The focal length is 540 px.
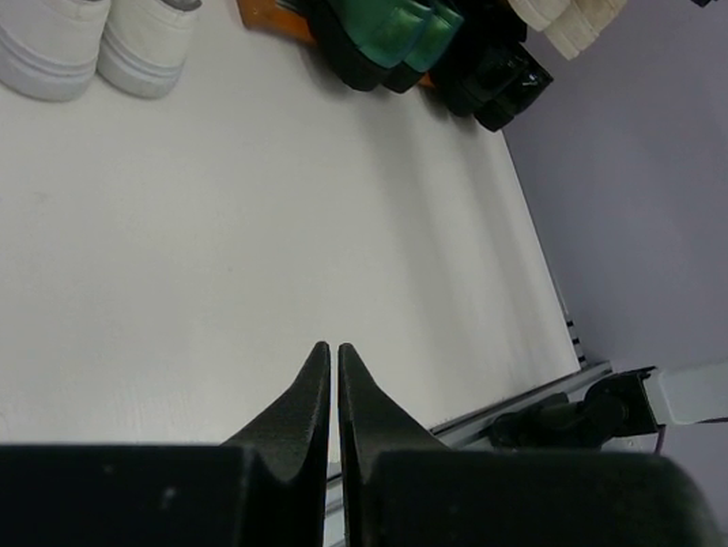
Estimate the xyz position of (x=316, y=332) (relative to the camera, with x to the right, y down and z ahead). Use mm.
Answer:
(-41, 51, 459)

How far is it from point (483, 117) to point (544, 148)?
23.2 centimetres

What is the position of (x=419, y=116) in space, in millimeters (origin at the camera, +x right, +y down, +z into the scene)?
(73, -206, 713)

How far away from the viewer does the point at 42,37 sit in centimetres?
31.6

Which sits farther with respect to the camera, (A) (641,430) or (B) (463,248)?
(B) (463,248)

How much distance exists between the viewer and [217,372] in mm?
378

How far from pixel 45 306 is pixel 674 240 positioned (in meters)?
0.844

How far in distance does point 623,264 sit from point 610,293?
5.1 centimetres

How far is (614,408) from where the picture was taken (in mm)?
552

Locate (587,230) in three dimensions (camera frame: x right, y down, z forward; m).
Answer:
(0.374, -0.071, 0.911)

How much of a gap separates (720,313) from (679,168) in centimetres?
22.4

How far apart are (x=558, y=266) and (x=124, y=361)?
2.583 feet

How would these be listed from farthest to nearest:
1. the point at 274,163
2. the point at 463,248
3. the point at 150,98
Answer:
the point at 463,248 → the point at 274,163 → the point at 150,98

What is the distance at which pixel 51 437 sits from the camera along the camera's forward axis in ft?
0.949

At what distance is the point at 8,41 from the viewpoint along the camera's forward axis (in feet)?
1.041

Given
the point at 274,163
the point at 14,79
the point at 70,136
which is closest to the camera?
the point at 14,79

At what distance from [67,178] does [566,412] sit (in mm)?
547

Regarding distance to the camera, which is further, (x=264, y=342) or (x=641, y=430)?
(x=641, y=430)

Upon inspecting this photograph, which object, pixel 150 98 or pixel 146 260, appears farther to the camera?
pixel 150 98

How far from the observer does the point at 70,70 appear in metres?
0.342

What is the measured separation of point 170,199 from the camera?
1.307 feet

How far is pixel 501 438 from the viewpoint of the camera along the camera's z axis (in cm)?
58.9

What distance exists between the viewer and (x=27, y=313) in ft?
0.992
